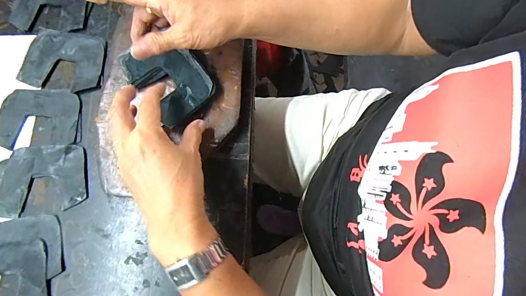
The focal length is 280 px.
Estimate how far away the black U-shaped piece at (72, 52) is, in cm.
37.9
